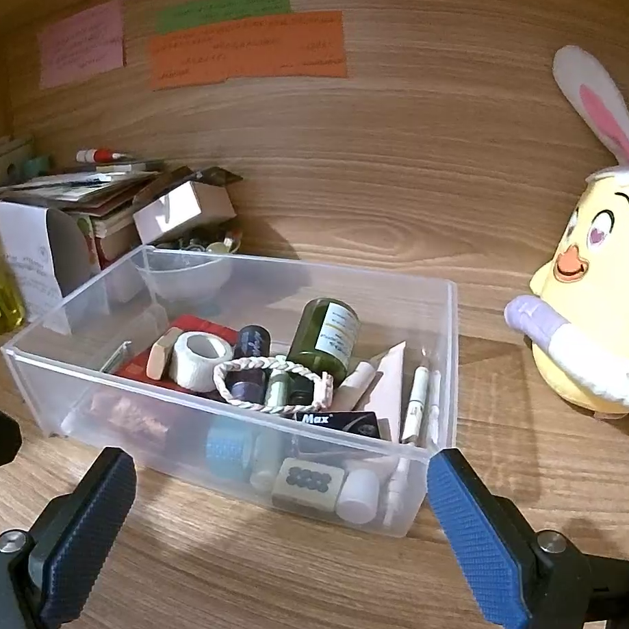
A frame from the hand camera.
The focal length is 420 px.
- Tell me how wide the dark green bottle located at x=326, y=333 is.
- 4.0 cm wide.
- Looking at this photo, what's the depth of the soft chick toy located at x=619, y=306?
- That's 19.2 cm.
